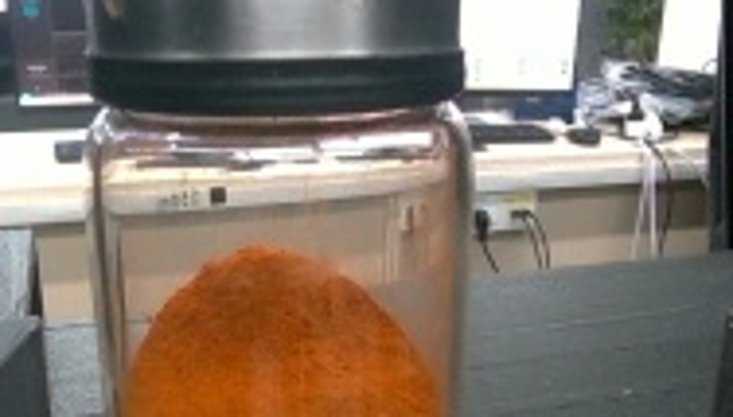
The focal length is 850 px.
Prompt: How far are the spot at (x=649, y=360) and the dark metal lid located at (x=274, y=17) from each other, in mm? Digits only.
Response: 202

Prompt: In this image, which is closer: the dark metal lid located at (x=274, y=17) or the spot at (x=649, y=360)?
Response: dark metal lid located at (x=274, y=17)

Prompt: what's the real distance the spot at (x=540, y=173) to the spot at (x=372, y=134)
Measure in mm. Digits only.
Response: 1575

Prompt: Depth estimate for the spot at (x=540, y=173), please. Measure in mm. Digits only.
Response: 1678

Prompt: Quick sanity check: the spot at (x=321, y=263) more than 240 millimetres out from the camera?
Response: no

